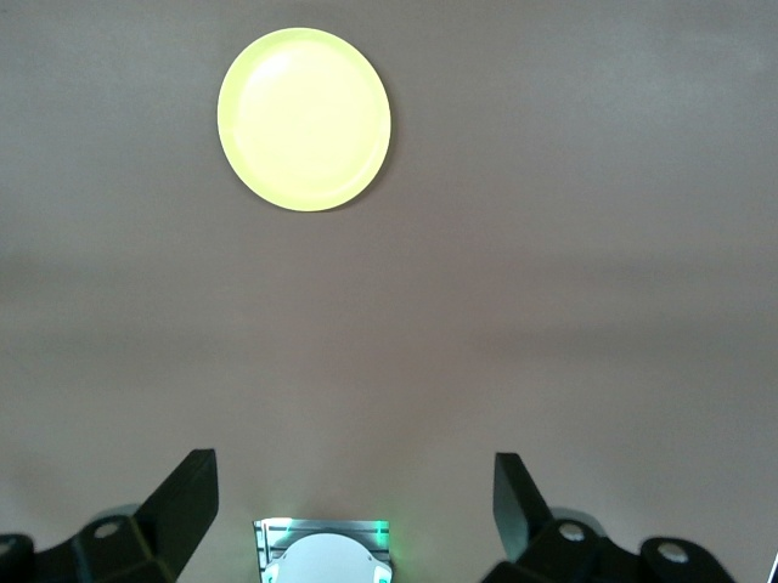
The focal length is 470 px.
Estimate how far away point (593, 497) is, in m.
0.66
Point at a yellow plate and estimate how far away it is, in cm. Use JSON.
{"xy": [305, 119], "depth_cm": 51.1}
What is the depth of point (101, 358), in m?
0.60
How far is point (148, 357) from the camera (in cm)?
60.3
